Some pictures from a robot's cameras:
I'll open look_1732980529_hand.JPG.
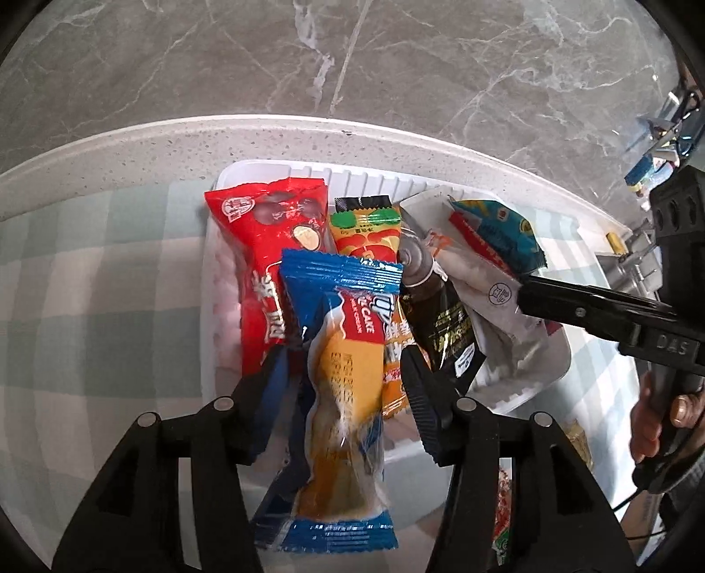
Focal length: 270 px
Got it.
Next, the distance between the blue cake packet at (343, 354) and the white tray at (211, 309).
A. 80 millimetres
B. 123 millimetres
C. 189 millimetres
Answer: A
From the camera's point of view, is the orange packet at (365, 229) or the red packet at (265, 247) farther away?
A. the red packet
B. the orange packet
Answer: B
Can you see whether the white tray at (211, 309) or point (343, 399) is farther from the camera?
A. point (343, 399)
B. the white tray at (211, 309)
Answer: B
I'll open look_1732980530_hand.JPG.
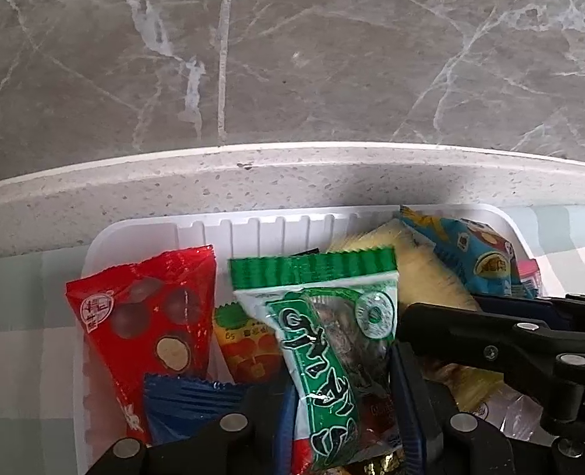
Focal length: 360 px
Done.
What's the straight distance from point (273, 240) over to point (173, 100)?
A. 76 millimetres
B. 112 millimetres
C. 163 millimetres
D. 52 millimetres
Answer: B
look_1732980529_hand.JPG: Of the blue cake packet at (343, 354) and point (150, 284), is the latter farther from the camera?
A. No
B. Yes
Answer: B
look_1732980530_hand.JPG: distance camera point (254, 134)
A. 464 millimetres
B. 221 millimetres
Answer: B
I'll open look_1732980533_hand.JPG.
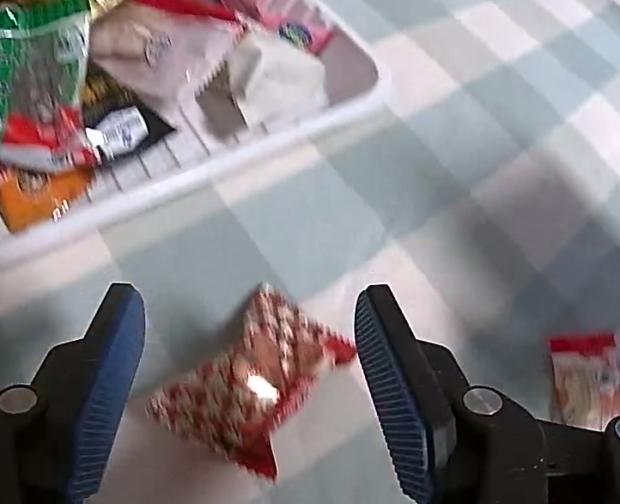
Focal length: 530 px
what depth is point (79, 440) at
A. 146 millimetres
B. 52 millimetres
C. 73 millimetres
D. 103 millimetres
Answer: C
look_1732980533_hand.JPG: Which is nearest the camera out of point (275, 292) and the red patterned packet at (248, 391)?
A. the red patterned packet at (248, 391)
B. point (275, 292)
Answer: A
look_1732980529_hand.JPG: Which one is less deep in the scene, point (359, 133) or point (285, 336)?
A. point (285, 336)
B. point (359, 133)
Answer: A
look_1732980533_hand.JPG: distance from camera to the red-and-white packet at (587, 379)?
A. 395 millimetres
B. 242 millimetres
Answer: B
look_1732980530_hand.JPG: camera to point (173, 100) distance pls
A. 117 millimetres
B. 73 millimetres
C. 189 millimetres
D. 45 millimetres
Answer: C
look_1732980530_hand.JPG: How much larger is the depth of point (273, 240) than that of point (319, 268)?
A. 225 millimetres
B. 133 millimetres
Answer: B
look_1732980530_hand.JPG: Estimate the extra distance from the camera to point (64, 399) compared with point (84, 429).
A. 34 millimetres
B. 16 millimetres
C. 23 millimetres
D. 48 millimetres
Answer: A
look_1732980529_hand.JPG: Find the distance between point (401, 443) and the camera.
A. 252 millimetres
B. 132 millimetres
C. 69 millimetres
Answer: B
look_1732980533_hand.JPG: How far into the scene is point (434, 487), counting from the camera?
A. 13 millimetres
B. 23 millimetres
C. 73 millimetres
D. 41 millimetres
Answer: C
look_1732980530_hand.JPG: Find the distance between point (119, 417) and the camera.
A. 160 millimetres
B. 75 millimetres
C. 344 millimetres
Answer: A
